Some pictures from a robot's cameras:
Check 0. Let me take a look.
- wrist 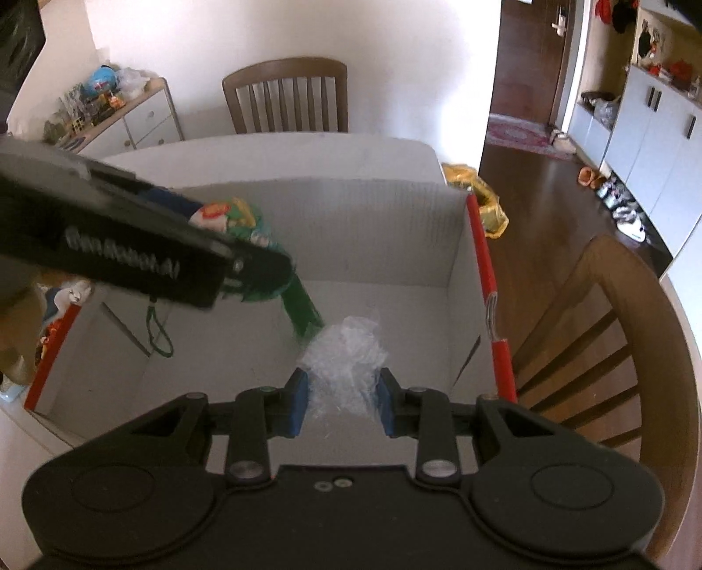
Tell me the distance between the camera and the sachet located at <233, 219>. Roughly 0.16 m
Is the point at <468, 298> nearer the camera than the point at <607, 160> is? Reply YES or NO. YES
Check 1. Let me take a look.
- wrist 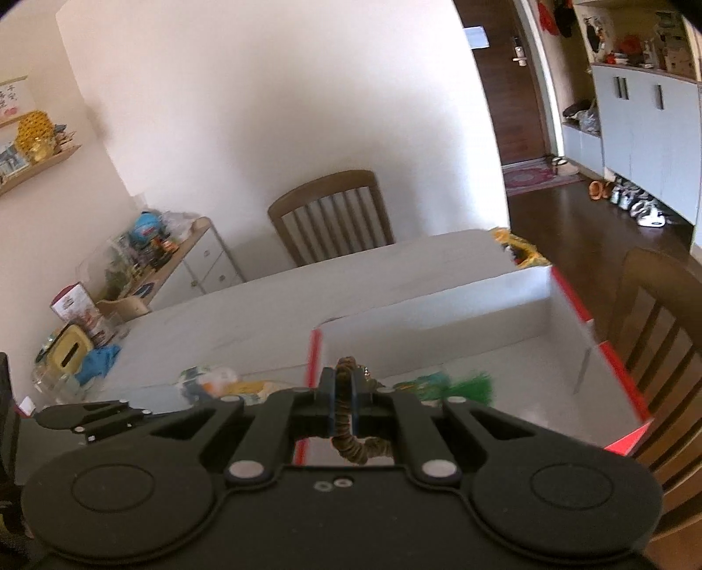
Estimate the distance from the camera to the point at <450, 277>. Roughly 0.52 m
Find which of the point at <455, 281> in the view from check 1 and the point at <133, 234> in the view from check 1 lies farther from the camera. The point at <133, 234> in the view from check 1
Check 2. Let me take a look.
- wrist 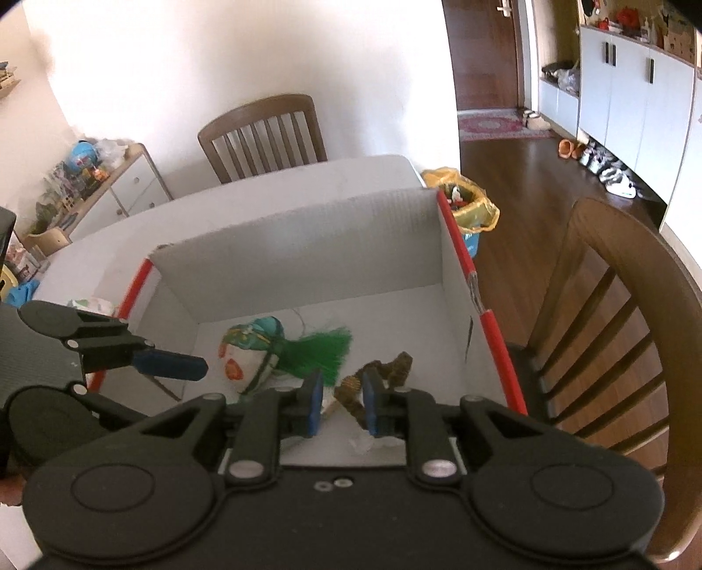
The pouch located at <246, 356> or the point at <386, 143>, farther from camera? The point at <386, 143>
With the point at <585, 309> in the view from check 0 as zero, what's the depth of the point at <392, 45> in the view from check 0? Roughly -0.25 m
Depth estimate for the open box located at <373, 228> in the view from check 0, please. Roughly 0.25 m
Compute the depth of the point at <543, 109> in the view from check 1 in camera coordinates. Roughly 2.15 m
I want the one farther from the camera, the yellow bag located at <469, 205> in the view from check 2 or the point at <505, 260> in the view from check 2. The point at <505, 260> in the view from check 2
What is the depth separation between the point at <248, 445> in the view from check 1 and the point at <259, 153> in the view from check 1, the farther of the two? Roughly 1.14 m
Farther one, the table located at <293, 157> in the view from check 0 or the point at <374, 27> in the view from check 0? The point at <374, 27> in the view from check 0
